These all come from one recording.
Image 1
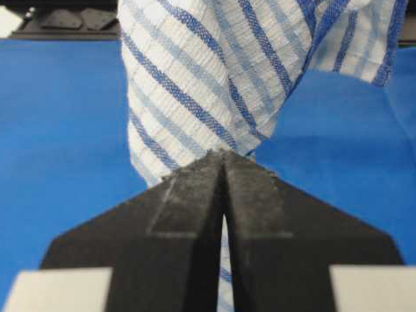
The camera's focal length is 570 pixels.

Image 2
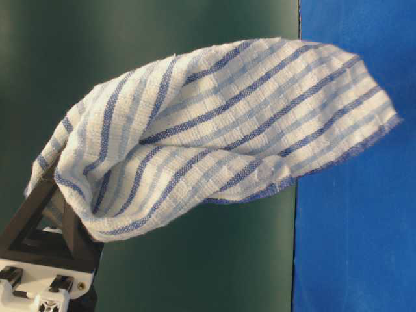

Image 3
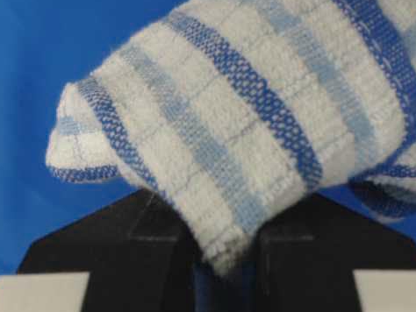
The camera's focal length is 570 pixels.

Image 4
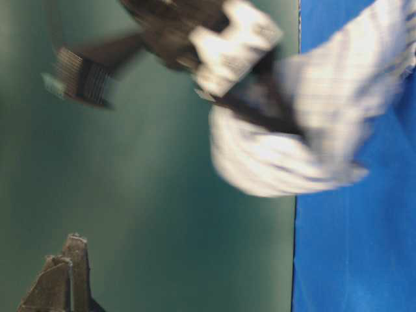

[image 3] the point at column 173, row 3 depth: 32.8 centimetres
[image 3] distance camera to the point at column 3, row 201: 29.1 centimetres
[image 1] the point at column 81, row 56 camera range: 79.9 centimetres
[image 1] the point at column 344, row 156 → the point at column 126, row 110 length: 26.2 centimetres
